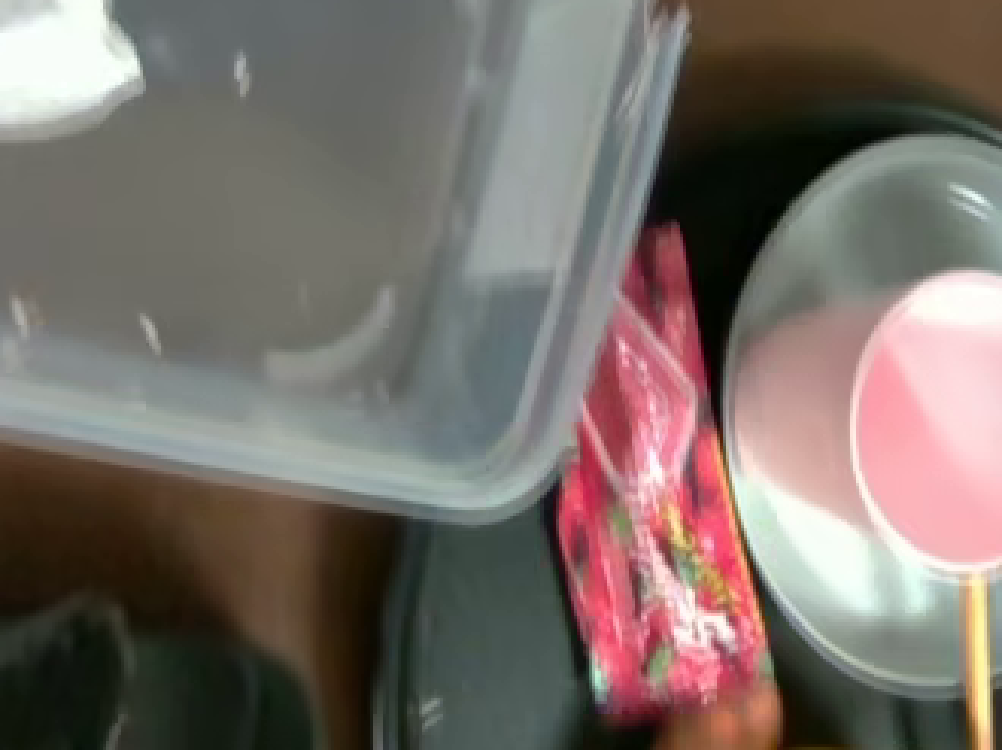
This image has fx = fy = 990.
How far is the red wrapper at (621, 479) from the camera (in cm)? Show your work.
Physical size: about 4.9 cm
Edge pixels: (560, 492), (721, 459)
Size in pixels = sqrt((721 - 560)^2 + (492 - 459)^2) = 164 px
Distance from the camera = focal length * physical size / size in pixels = 990 * 4.9 / 164 = 29.6 cm
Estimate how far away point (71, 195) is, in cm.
25.3
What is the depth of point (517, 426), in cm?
19.4
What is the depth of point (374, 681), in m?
0.260
